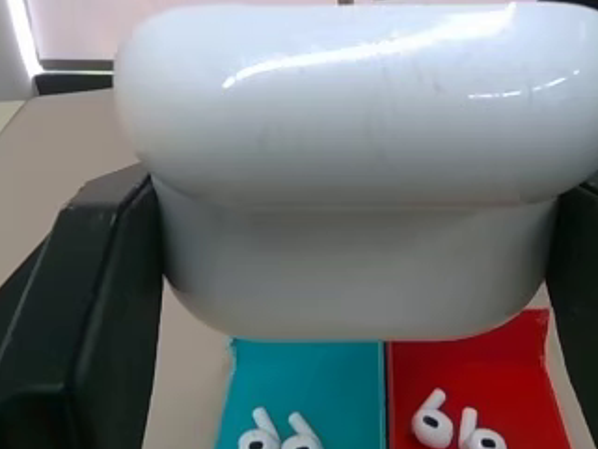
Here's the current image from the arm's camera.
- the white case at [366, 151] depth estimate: 2.9 in
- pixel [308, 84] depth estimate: 2.9 in
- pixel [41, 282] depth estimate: 2.8 in
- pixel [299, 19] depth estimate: 3.0 in
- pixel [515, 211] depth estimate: 3.4 in
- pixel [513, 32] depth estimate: 2.9 in
